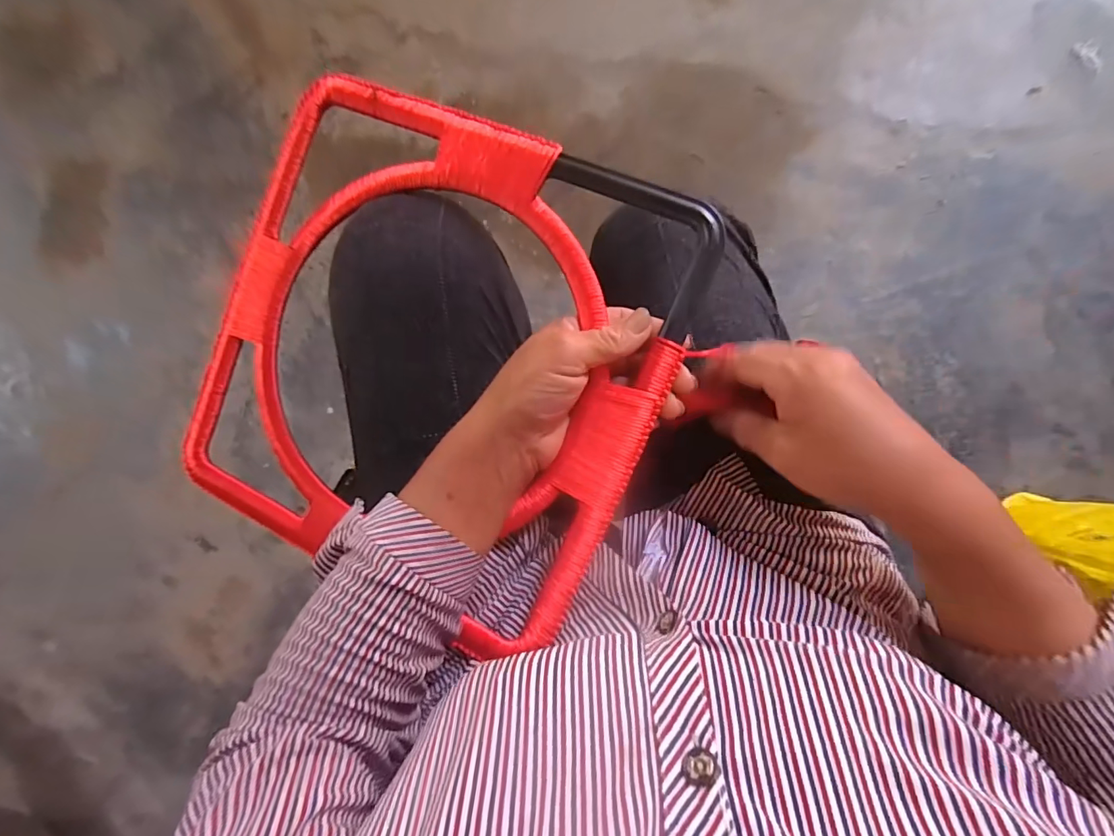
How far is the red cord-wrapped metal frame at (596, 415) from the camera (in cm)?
34.6
